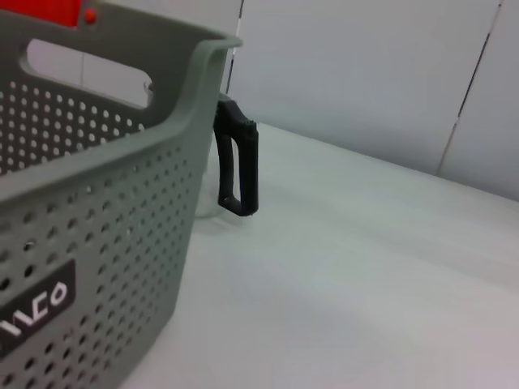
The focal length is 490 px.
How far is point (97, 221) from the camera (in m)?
0.200
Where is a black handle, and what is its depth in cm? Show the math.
Position in the image: (231, 123)
Edges: (236, 104), (236, 214)
Apparent size = 214 - 104 = 110 px
Actual size: about 10.5 cm
Depth = focal length * actual size / apparent size = 490 * 10.5 / 110 = 46.8 cm
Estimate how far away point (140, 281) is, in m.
0.257
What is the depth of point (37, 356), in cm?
18.9
